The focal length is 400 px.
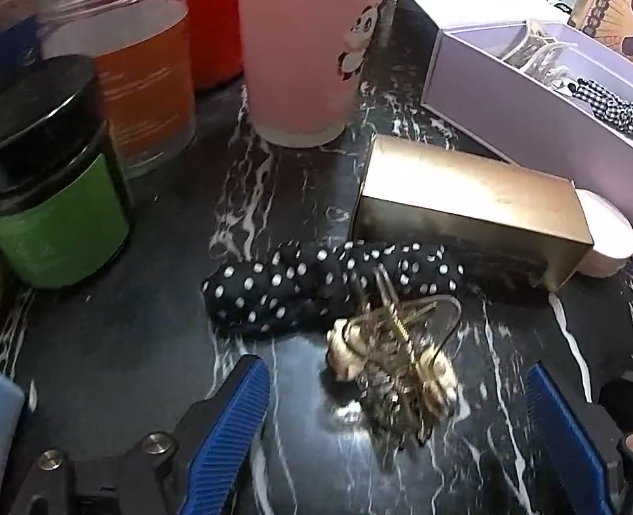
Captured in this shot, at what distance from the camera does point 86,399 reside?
5.10 inches

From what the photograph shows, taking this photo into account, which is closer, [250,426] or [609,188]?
[250,426]

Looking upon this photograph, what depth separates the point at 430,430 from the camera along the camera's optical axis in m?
0.127

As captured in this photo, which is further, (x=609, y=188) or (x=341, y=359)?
(x=609, y=188)

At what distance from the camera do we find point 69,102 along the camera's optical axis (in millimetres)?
113

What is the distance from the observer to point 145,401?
0.432 feet

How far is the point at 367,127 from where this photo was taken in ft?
0.784

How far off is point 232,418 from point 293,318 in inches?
2.25

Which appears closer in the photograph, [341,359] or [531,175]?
[341,359]

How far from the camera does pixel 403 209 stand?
14.6 cm

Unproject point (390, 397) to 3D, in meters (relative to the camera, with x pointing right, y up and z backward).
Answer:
(0.022, -0.045, -0.122)

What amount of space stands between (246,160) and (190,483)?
175mm

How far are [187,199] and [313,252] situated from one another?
85 mm

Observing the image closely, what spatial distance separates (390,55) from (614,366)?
29.6cm

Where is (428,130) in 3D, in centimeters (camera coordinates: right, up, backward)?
(7.0, 8.2, -24.2)

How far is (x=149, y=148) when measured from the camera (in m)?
0.194

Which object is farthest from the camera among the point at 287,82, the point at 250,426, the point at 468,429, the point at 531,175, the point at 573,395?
the point at 287,82

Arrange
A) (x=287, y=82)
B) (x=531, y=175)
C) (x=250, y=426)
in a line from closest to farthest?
1. (x=250, y=426)
2. (x=531, y=175)
3. (x=287, y=82)

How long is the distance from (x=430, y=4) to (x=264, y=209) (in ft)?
0.579

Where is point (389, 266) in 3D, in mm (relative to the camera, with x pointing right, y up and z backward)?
(26, -3, -141)

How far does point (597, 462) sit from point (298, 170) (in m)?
0.187

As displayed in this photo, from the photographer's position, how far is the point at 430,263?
0.470ft

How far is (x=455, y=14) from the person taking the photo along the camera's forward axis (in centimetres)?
22.8
